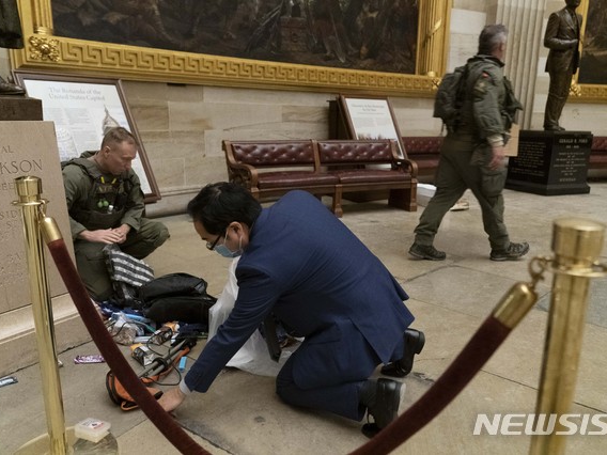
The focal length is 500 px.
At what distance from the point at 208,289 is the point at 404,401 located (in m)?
1.75

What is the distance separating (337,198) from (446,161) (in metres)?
2.01

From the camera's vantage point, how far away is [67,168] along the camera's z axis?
129 inches

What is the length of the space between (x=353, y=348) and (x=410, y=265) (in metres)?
2.34

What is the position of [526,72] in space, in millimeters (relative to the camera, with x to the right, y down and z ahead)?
(4128, -2883, 9459)

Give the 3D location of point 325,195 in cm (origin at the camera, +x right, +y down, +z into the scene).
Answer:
(30, -43, 685)

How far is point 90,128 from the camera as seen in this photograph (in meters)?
5.01

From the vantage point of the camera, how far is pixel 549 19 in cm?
757

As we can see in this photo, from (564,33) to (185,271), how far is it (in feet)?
22.4

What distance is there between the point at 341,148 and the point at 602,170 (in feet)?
21.4

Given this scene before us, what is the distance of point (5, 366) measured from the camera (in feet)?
7.97

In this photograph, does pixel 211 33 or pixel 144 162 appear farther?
pixel 211 33

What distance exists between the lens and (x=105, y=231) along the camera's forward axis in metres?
3.34

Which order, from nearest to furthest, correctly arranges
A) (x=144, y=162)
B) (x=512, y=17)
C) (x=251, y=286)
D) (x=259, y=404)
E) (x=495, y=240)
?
(x=251, y=286)
(x=259, y=404)
(x=495, y=240)
(x=144, y=162)
(x=512, y=17)

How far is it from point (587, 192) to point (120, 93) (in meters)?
7.27

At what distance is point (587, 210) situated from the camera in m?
6.84

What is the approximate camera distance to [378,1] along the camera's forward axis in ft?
26.1

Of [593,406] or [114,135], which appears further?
[114,135]

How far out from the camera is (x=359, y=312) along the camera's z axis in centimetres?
206

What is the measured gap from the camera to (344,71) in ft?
25.2

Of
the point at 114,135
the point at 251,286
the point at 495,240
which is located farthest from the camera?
the point at 495,240

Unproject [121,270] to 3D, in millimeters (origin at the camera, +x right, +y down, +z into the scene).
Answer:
(-1153, 274, 3167)

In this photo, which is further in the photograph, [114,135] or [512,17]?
[512,17]
